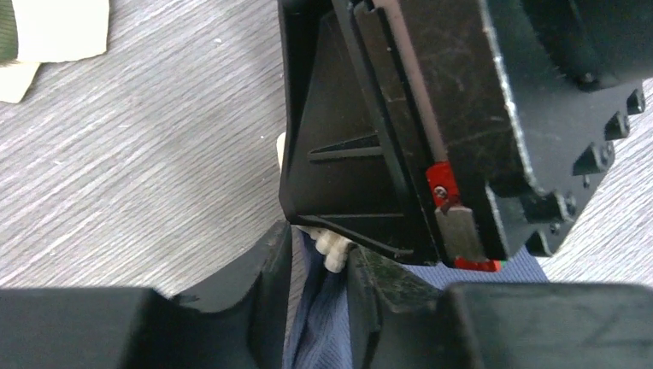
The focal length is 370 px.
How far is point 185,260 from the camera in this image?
0.18 meters

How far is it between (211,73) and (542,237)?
16.6cm

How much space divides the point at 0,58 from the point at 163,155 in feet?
0.24

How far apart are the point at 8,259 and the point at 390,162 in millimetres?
192

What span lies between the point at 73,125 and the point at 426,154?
17.9 cm

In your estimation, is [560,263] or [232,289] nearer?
[232,289]

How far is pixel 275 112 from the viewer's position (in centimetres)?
18.5

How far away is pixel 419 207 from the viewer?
0.218ft

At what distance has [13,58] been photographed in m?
0.15

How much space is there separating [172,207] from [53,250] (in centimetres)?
5.8

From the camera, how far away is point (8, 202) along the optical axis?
0.17 metres

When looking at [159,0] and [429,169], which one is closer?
[429,169]

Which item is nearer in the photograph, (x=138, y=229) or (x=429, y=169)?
(x=429, y=169)

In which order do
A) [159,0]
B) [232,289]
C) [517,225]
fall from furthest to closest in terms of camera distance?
[159,0] > [232,289] > [517,225]

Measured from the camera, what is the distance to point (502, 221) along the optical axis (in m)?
0.05

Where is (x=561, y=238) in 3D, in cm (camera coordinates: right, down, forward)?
(4.0, 0.9, 6.3)

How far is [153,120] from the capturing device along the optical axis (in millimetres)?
178

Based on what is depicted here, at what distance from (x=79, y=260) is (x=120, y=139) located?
0.198 feet

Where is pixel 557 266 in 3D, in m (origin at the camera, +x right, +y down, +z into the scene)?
(0.127, 0.045, 0.202)

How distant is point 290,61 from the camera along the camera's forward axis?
0.09 m

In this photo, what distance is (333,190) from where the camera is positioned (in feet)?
0.35

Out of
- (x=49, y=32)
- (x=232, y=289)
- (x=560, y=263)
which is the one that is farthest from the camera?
(x=560, y=263)

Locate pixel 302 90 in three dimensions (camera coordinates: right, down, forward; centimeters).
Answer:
(-0.6, -2.5, 9.9)
